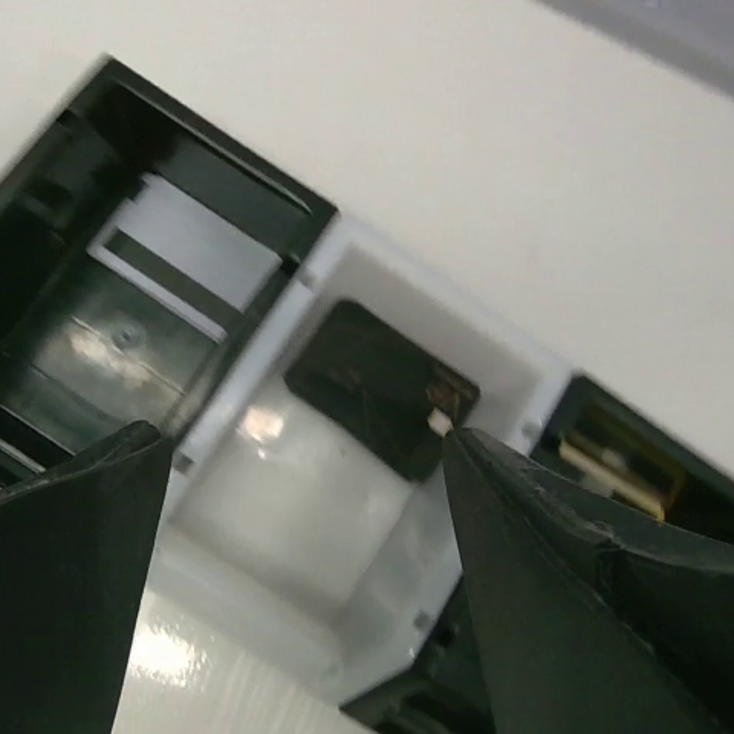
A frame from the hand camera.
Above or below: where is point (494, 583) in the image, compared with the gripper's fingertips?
Point (494, 583) appears below the gripper's fingertips in the image.

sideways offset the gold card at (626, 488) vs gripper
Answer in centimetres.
Something like 14.2 cm to the right.

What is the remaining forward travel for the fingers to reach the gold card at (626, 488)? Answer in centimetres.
4.8 cm or so.

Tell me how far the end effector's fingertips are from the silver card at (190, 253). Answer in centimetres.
It's 19.6 cm.

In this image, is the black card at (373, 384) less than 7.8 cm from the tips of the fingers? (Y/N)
N

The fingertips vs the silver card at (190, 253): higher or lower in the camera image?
The fingertips are lower in the camera image.

